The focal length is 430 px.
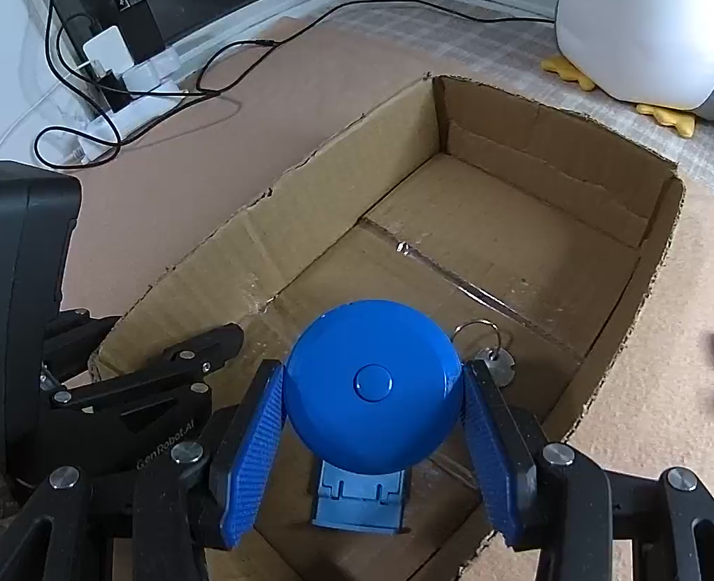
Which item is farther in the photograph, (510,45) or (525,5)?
(525,5)

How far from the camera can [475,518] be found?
15.4 centimetres

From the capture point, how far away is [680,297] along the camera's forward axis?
19.7cm

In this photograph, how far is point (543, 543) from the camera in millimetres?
64

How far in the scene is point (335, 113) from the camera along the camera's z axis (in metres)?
0.34

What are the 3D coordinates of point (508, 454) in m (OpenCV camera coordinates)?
(0.030, 0.033, 0.078)

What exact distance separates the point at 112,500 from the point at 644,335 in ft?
0.77

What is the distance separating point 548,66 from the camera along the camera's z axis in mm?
330

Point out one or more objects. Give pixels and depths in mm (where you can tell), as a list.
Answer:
- key ring [485,346]
- blue phone stand [363,498]: 168 mm
- open cardboard box [636,304]: 144 mm

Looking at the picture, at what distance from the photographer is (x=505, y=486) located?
7.4 cm

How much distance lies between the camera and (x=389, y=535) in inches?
6.49

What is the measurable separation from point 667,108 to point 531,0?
237 mm

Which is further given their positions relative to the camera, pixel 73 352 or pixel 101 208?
pixel 101 208

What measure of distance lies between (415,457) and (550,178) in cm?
19.4

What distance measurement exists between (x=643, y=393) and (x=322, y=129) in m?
0.29

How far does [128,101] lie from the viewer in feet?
1.25

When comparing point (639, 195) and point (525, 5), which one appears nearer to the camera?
point (639, 195)

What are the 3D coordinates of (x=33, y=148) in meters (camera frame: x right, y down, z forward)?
(-0.361, -0.148, 0.360)
